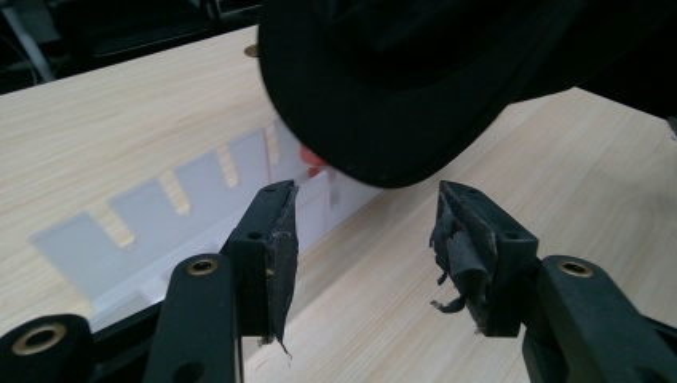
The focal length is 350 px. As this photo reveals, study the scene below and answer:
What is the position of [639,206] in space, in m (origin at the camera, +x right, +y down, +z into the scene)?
(0.264, 0.013, 0.302)

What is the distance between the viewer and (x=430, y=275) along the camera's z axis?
244 millimetres

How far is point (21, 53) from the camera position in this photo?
1285mm

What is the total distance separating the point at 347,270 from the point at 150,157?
21.2 centimetres

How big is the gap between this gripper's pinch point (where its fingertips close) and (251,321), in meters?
0.051

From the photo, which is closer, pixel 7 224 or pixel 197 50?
pixel 7 224

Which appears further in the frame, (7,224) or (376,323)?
(7,224)

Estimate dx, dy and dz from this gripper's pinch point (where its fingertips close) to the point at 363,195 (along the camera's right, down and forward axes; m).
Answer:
(0.009, -0.005, 0.157)

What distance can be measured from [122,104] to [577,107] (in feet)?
1.729

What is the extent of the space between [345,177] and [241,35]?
39.5 cm

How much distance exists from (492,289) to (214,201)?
0.207m

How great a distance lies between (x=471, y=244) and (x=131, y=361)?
0.249 ft

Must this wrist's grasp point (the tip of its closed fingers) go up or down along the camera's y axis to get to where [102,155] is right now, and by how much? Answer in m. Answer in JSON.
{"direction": "up", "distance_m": 0.041}

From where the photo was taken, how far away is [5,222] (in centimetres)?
25.8

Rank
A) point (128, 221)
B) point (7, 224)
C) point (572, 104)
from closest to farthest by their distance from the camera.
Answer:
point (128, 221)
point (7, 224)
point (572, 104)

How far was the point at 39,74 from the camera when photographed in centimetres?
134.4

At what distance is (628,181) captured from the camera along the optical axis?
1.067 ft

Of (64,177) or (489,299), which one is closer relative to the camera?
(489,299)

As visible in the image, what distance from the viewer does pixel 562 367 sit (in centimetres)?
6.3

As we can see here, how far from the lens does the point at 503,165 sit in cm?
33.3

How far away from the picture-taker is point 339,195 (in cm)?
23.9

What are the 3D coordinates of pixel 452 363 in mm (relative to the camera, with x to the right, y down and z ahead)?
(67, 101, 203)

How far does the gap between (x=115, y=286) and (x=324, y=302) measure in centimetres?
13.4

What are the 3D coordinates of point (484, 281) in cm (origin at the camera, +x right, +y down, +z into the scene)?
(3.3, 2.0, 7.8)

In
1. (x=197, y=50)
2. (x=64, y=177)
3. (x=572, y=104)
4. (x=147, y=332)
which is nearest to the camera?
(x=147, y=332)

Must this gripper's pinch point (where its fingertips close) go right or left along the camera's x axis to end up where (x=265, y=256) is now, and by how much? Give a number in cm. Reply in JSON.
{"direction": "left", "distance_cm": 2.5}

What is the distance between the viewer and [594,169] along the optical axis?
0.335 metres
